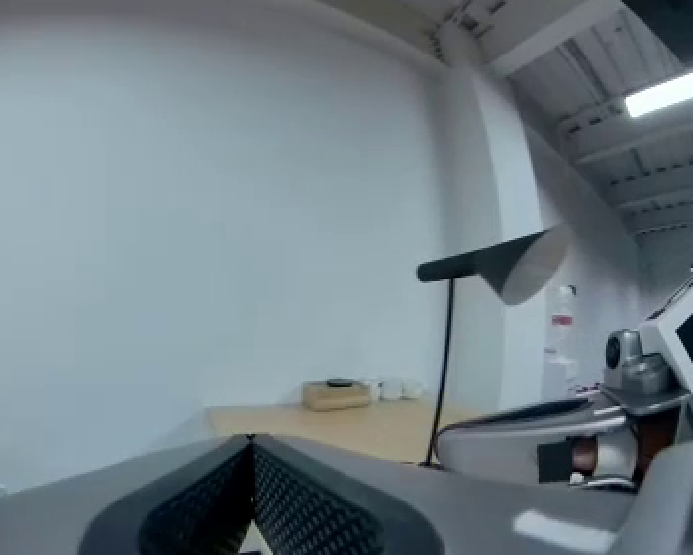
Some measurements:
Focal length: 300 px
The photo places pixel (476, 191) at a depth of 64.9 in.
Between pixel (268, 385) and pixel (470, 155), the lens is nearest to pixel (268, 385).
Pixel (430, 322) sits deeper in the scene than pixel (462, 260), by 36.2 in.
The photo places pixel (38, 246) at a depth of 23.4 in.
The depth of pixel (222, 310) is 37.0 in.
